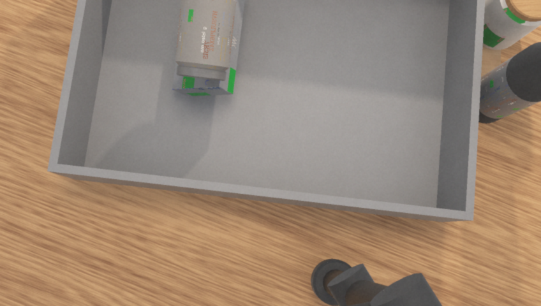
Depth estimate for the jar @ (205, 38), please. Report lengths in inches. Use a full sentence. In camera coordinates, the jar @ (205, 38) has a depth of 28.4 inches.
Let me know the depth of the spot at (432, 90). Report lengths in inches. Use a full sentence. The distance from the camera to the spot at (432, 90) is 35.1 inches.
In this picture, how far from the camera is the spot at (123, 301) in inches? Use a full sentence. Judging by eye, the spot at (123, 301) is 32.3 inches from the camera.
